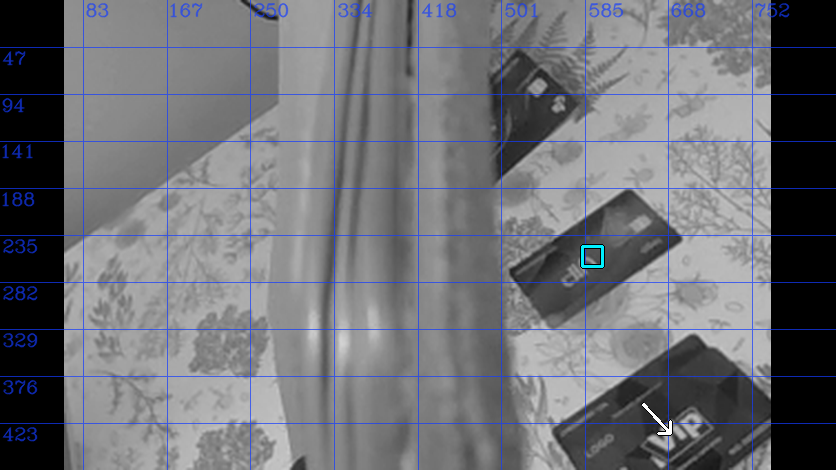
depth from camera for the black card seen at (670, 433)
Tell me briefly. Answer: Estimated at 17.1 inches.
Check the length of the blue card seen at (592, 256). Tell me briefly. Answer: Roughly 3.4 inches at its longest.
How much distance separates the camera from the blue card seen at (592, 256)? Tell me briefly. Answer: It's roughly 20.7 inches from the lens.
